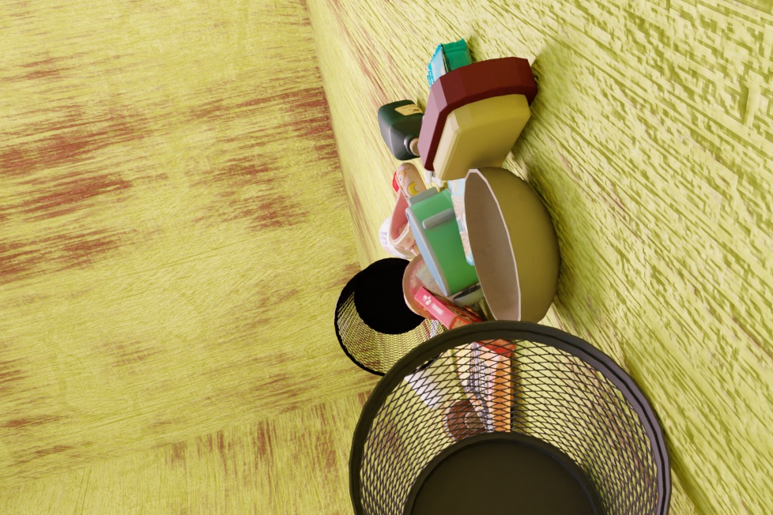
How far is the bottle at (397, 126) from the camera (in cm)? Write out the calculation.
Opposite edges: (400, 100), (400, 160)
Actual size ≈ 8.5 cm
Size in the image = 160 - 100 = 60 px
Focal length ≈ 730 px
Distance from the camera = focal length · actual size / size in the image = 730 · 8.5 / 60 = 103.4 cm
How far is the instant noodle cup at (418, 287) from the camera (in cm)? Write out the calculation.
Opposite edges: (411, 260), (470, 323)
Actual size ≈ 12.2 cm
Size in the image = √((470 - 411)² + (323 - 260)²) = 86 px
Distance from the camera = focal length · actual size / size in the image = 730 · 12.2 / 86 = 103.6 cm
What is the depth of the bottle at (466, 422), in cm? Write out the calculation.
Opposite edges: (454, 401), (472, 436)
Actual size ≈ 6.0 cm
Size in the image = √((472 - 454)² + (436 - 401)²) = 39 px
Distance from the camera = focal length · actual size / size in the image = 730 · 6.0 / 39 = 112.3 cm
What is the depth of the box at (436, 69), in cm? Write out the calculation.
Opposite edges: (463, 39), (466, 260)
Actual size ≈ 23.4 cm
Size in the image = √((466 - 463)² + (260 - 39)²) = 221 px
Distance from the camera = focal length · actual size / size in the image = 730 · 23.4 / 221 = 77.3 cm
